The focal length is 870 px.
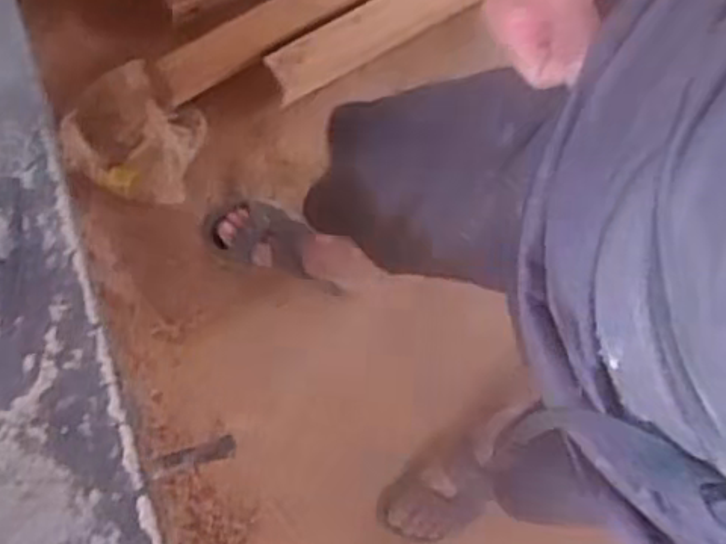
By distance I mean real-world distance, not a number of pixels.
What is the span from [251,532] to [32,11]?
3.167ft

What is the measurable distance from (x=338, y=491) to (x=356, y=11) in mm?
763

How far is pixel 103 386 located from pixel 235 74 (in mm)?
964

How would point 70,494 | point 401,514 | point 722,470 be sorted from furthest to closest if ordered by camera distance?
point 401,514, point 70,494, point 722,470

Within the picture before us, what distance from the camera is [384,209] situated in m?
0.784

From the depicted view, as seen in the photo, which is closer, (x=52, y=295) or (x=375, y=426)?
(x=52, y=295)

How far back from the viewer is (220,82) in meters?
1.405

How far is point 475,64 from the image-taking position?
59.82 inches

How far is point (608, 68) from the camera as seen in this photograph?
0.481 m

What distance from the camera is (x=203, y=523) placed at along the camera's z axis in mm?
1278

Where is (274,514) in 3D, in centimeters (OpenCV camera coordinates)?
(-13.5, 36.1, 131.4)

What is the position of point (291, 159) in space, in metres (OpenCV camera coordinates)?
(-0.119, -0.184, 1.422)

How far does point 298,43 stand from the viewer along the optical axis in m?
1.416

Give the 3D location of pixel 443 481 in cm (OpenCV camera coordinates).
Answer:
(10.8, 29.7, 130.7)

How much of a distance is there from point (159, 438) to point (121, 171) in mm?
431

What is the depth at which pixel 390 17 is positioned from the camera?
145.6cm

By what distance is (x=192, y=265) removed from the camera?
1.364 meters

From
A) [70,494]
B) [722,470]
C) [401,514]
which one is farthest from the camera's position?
[401,514]

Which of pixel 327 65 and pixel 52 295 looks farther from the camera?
pixel 327 65

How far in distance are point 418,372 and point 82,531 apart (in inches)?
36.83

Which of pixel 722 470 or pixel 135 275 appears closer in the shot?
pixel 722 470

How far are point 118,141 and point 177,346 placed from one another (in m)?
0.352

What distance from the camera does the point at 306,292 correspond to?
1.402 metres
